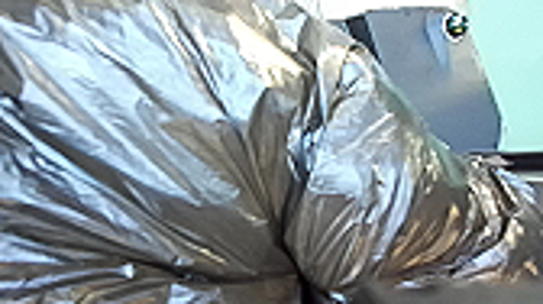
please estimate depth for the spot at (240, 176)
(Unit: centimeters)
Around 12.2 cm.
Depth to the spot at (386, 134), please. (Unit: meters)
Around 0.123 m.
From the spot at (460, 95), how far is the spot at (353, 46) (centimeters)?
Around 53.2 cm.
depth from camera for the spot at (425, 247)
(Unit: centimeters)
Around 12.3 cm.
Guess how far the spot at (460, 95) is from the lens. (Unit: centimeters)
Around 55.8 cm.
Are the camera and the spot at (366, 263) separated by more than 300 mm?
No.
